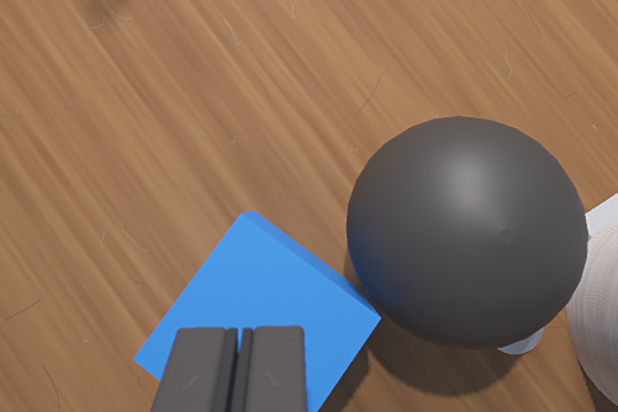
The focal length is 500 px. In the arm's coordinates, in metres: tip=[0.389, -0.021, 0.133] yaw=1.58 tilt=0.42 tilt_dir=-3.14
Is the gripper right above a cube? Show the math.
Cube: pixel (270, 296)
Spot straight below the gripper: (255, 330)
Offset right in the picture ≈ 0.004 m
Offset up in the picture ≈ 0.009 m
Picture right, in the arm's axes = (cos(yaw), sin(yaw)) = (cos(1.58), sin(1.58)) = (-0.009, 1.000)
Picture up, in the arm's axes = (-sin(yaw), cos(yaw)) = (-1.000, -0.009)
Move = offset right · picture right + offset up · picture up = 0.004 · (-0.009, 1.000) + 0.009 · (-1.000, -0.009) = (-0.009, 0.004) m
New position = tip + move = (0.389, -0.021) + (-0.009, 0.004) = (0.380, -0.017) m
Distance to move = √((-0.009)² + 0.004²) = 0.010 m
Lined up (within 0.02 m)? 0.010 < 0.02, so yes
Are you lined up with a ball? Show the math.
Ball: pixel (466, 233)
Spot straight below the gripper: (255, 330)
Offset right in the picture ≈ 0.050 m
Offset up in the picture ≈ 0.026 m
Picture right, in the arm's axes = (cos(yaw), sin(yaw)) = (cos(1.58), sin(1.58)) = (-0.009, 1.000)
Picture up, in the arm's axes = (-sin(yaw), cos(yaw)) = (-1.000, -0.009)
Move = offset right · picture right + offset up · picture up = 0.050 · (-0.009, 1.000) + 0.026 · (-1.000, -0.009) = (-0.026, 0.050) m
New position = tip + move = (0.389, -0.021) + (-0.026, 0.050) = (0.363, 0.029) m
Distance to move = √((-0.026)² + 0.050²) = 0.056 m
Lined up (within 0.02 m)? 0.056 ≥ 0.02, so no
